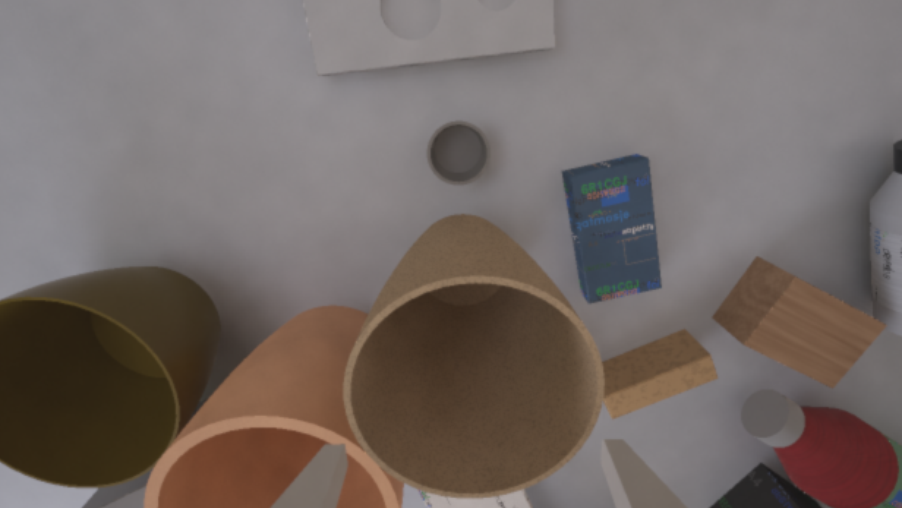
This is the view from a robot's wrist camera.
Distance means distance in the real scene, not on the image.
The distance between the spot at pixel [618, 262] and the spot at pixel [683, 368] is 71 mm.
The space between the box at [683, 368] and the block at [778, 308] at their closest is 17 mm.
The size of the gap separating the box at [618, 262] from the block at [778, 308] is 50 mm.
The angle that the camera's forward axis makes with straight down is 19 degrees.
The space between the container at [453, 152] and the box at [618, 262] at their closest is 42 mm.
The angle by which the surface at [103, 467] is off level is 86 degrees.
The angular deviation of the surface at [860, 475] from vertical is 65 degrees.
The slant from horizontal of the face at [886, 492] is 9 degrees.
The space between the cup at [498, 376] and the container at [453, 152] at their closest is 17 mm.
